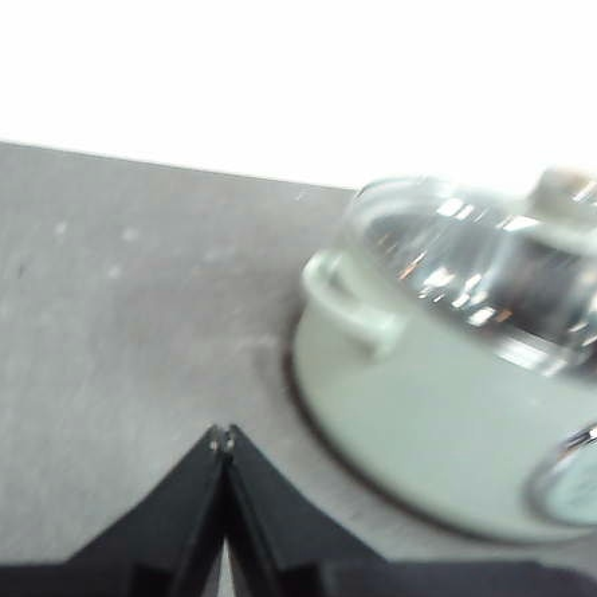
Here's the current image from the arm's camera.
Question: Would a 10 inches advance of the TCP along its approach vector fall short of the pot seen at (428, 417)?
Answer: no

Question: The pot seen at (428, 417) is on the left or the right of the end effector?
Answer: Pretty sure it's right.

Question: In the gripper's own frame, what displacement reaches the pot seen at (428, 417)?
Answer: Shift 4.4 inches right, 3.7 inches down and 7.0 inches forward.

